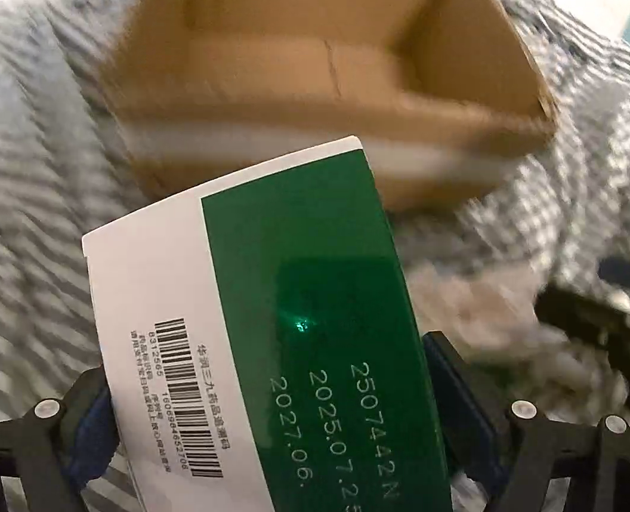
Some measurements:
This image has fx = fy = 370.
> Give the 3D distance separating pixel [111, 428] and pixel [263, 30]. (in centimeters) A rough figure will do. Spell it out.
Thirty-six centimetres.
> Now find how far pixel [184, 469] is from pixel [316, 298]. (in centimeters) A rough figure will do. Spell it out.
Six centimetres.
> How far apart are pixel [424, 442] and pixel [148, 428] in real space, point to point? (in centimeters) A rough figure will do. Spell it out.
Seven centimetres.
> What is the depth value of pixel [568, 102]? (in centimeters) A rough figure will do. Spell it out.
Thirty-three centimetres.
> Quick one: depth of pixel [184, 469]? (in centimeters) A rough figure will do. Spell it out.
Eight centimetres.
> I want to know how far pixel [316, 298] is from the camera. (in centimeters) A rough figure will do. Spell it out.
Eight centimetres.
